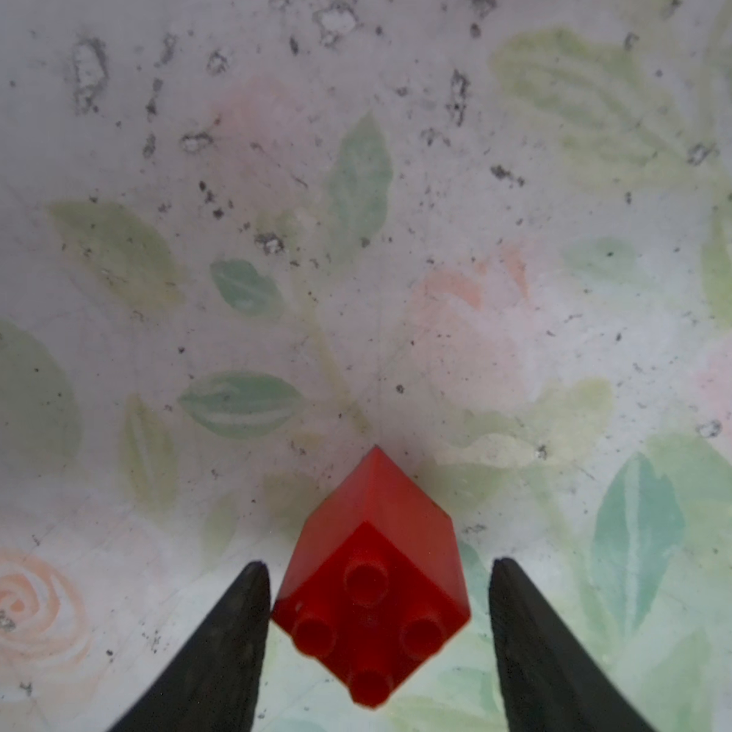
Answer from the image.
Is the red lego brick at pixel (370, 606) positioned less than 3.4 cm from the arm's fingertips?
yes

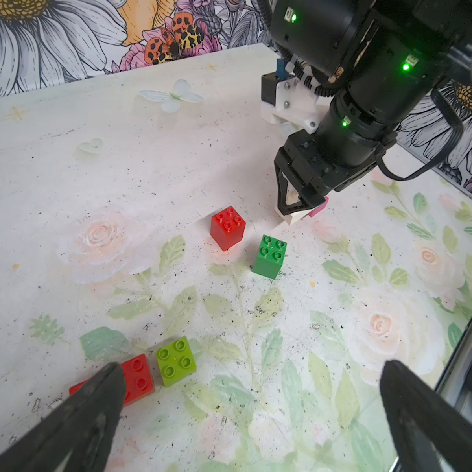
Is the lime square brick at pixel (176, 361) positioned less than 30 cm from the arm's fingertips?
yes

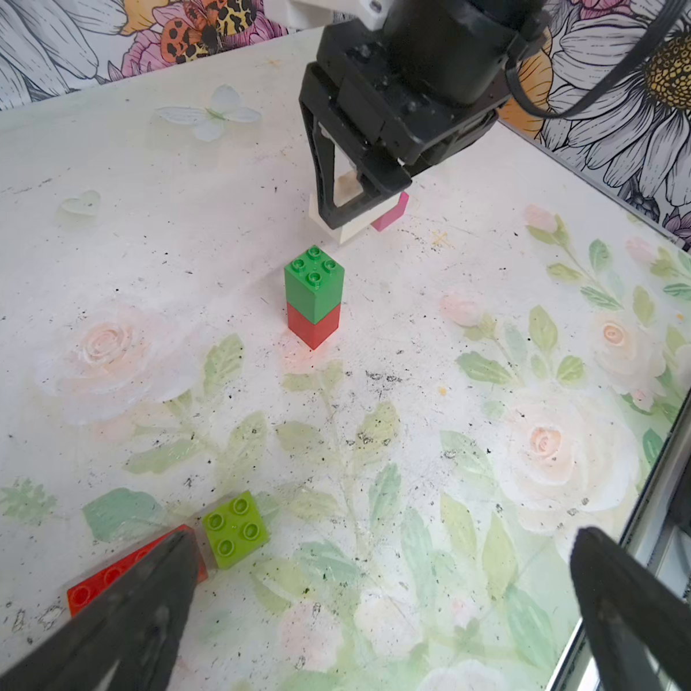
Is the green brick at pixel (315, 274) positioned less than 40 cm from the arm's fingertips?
yes

